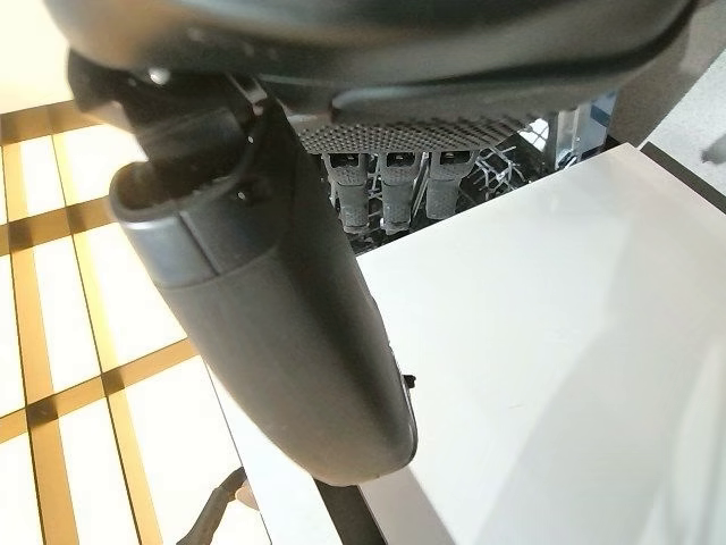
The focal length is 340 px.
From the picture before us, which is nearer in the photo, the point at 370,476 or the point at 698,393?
the point at 370,476

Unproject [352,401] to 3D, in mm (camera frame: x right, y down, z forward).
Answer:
(-2, 26, 75)

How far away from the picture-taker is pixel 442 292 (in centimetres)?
40.3

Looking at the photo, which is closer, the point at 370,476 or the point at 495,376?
the point at 370,476

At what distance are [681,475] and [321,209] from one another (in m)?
0.418

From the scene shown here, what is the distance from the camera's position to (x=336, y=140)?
0.089 metres

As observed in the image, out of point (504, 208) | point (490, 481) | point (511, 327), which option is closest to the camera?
point (490, 481)

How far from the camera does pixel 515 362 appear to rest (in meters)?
0.353

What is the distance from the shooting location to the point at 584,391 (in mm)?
342

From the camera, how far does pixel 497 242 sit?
474 mm

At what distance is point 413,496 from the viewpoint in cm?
26.2

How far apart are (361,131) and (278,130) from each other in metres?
0.034

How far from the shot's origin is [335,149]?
98 millimetres

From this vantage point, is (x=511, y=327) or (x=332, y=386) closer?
(x=332, y=386)

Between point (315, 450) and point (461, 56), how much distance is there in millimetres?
84

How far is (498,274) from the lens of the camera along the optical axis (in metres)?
0.433

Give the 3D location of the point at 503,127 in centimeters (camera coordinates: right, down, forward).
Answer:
(3.1, -3.4, 7.6)

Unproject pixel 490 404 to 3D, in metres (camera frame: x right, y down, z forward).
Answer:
(0.121, 0.114, 0.320)

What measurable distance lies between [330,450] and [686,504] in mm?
378

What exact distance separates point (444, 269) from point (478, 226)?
0.111 meters

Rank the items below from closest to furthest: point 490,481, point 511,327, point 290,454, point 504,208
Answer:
point 290,454, point 490,481, point 511,327, point 504,208

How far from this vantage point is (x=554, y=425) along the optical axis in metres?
0.315

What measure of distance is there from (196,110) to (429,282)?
0.376m
